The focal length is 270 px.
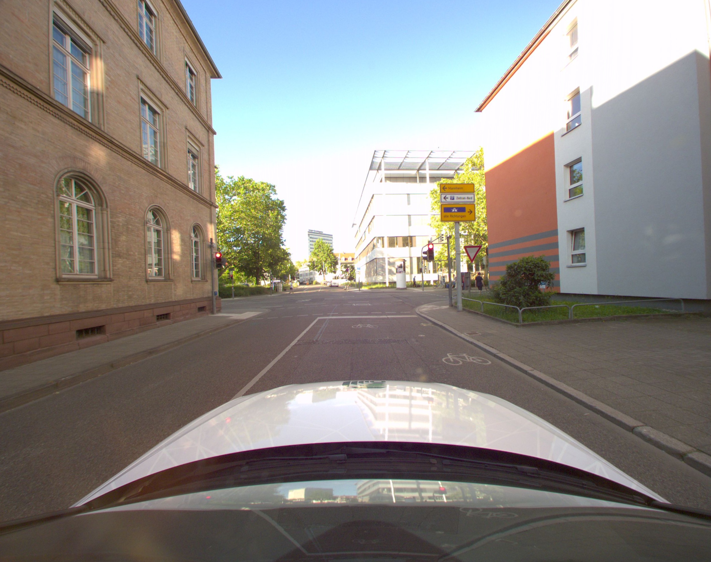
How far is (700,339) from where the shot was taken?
515 cm

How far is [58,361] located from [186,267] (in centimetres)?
672

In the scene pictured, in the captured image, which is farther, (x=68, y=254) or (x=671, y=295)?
(x=671, y=295)

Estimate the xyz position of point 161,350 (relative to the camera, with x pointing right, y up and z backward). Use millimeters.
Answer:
(-5203, -1847, -6968)

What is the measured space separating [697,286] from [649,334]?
352 cm

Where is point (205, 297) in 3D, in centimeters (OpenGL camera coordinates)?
(-802, -93, -1374)

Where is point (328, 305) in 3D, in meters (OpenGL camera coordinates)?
(-2.02, -1.61, -16.95)

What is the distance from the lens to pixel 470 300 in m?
13.3

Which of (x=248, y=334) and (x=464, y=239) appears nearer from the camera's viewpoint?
(x=248, y=334)

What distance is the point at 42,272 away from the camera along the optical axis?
602 cm

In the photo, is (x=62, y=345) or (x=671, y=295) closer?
(x=62, y=345)

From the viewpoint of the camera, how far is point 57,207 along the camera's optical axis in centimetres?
639

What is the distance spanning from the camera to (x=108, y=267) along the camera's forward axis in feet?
25.7

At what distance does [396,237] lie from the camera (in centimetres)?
5217

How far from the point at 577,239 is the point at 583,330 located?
22.1 ft

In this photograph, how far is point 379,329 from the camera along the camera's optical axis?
838 centimetres

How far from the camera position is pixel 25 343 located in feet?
18.2

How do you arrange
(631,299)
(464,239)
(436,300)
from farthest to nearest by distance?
(464,239) > (436,300) > (631,299)

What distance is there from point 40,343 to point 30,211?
287 centimetres

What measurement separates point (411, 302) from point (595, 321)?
10.4m

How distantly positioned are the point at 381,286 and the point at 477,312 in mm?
30614

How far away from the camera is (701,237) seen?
7219 millimetres

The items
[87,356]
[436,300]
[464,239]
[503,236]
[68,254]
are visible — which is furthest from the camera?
[464,239]
